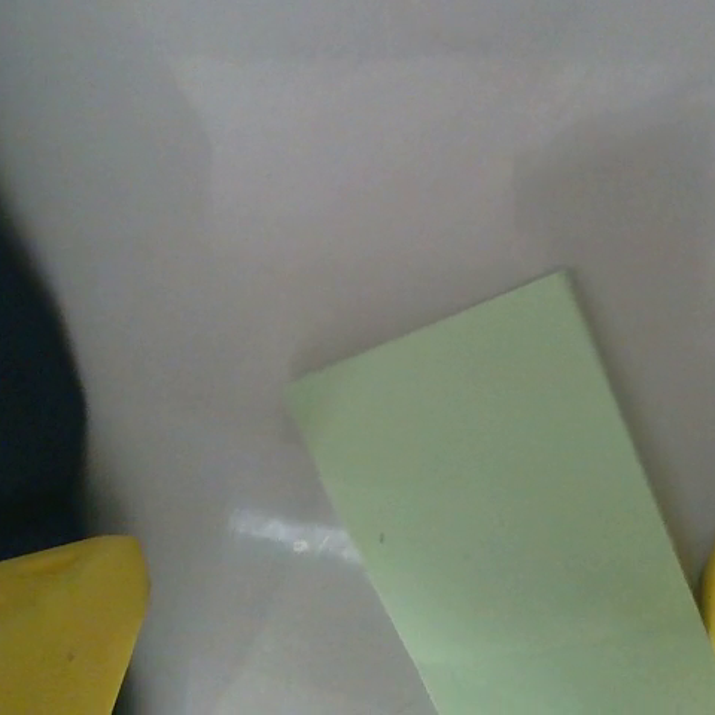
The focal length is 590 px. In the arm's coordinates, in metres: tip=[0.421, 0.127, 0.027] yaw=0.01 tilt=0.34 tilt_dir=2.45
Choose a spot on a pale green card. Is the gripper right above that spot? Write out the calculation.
Pale green card: at (523, 505)
Where the gripper would land: (438, 535)
Offset right in the image ≈ 0.014 m
Offset up in the image ≈ 0.008 m
Image right, in the arm's axes = (cos(yaw), sin(yaw)) = (cos(0.01), sin(0.01)) = (1.000, 0.010)
Image up, in the arm's axes = (-sin(yaw), cos(yaw)) = (-0.010, 1.000)
Move = offset right · image right + offset up · image up = 0.014 · (1.000, 0.010) + 0.008 · (-0.010, 1.000) = (0.014, 0.008) m
Goal = tip + move = (0.421, 0.127) + (0.014, 0.008) = (0.435, 0.135) m
Distance to move = √(0.014² + 0.008²) = 0.016 m
Lined up (within 0.02 m)? 0.016 < 0.02, so yes
